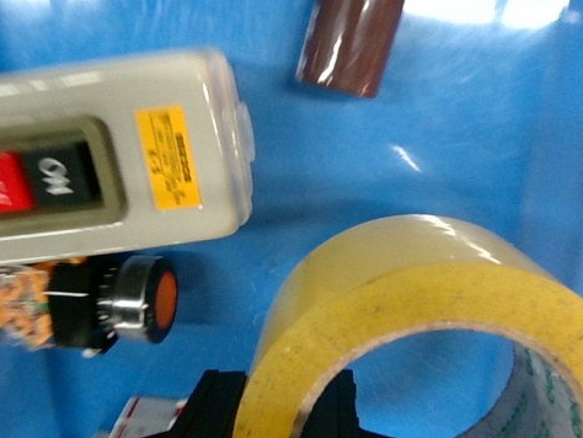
How far is the tape at (447, 362) away from pixel (265, 303)? If it isn't there, say 'None'.
around 0.090 m

Find a grey switch box. Give the pixel, then the depth in metres. If it isn't there, say 'None'.
(79, 187), 0.146 m

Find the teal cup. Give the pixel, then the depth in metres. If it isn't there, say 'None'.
None

Find the small brown roll. Give the pixel, then the depth in metres. If it isn't there, say 'None'.
(354, 22), 0.157 m

